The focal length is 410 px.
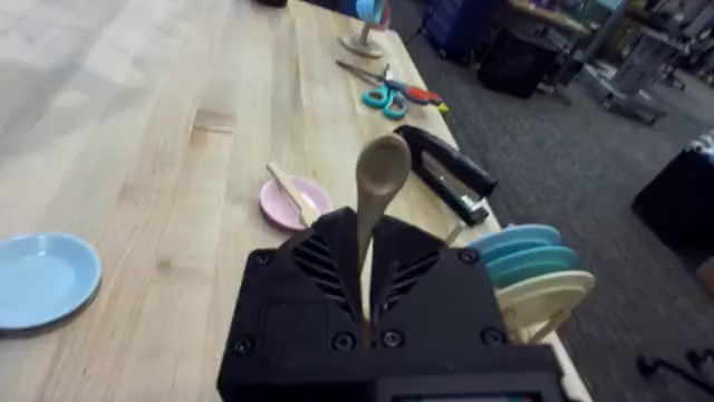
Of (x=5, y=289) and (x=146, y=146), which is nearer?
(x=5, y=289)

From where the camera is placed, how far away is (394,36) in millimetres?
1012

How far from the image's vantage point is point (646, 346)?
183.6cm

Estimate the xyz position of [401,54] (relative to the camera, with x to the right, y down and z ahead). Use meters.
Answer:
(0.089, -0.322, 0.931)

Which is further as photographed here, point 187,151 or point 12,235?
point 187,151

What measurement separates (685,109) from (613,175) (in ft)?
11.409

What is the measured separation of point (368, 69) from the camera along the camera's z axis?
80.0 cm

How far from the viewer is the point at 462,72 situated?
379.5 cm

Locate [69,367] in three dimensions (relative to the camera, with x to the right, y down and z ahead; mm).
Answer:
(-187, 110, 260)

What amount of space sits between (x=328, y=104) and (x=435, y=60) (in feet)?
11.188

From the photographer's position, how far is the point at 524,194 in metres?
2.469

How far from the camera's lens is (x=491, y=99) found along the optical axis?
349.4 centimetres

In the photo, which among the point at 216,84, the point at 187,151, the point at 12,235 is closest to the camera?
the point at 12,235

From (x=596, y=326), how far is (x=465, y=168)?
5.576 feet

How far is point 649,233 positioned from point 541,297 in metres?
2.954

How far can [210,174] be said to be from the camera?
0.431 m

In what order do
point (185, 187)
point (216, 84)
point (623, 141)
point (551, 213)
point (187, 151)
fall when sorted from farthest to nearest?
point (623, 141)
point (551, 213)
point (216, 84)
point (187, 151)
point (185, 187)

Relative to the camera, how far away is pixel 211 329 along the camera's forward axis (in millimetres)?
311

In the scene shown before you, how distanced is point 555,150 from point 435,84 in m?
1.060

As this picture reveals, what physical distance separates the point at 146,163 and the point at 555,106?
4.255 m

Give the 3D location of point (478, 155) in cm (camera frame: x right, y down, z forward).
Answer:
(74.7, -25.4, 262.7)

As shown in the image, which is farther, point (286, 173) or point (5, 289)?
point (286, 173)

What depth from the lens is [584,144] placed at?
3.498 meters
